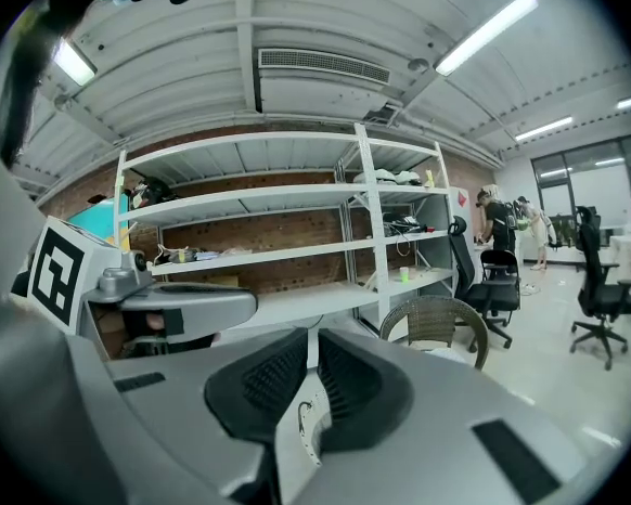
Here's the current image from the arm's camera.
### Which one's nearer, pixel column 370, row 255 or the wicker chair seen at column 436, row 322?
Closer: the wicker chair seen at column 436, row 322

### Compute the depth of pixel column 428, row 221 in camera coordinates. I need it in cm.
About 173.5 cm from the camera.

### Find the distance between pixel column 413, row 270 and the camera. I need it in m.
Maybe 1.400 m.

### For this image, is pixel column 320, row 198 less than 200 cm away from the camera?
yes

